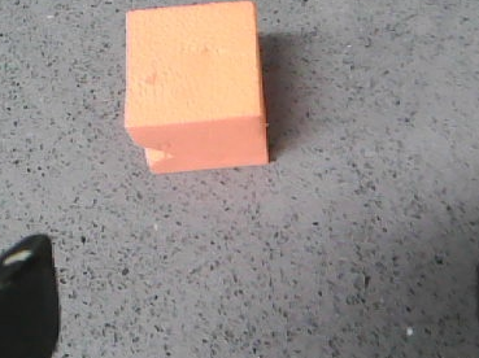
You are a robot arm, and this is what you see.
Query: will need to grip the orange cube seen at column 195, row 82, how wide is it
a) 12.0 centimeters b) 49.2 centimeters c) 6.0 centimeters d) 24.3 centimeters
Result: c) 6.0 centimeters
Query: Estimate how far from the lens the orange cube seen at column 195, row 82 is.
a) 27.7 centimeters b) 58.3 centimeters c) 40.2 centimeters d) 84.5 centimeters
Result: a) 27.7 centimeters
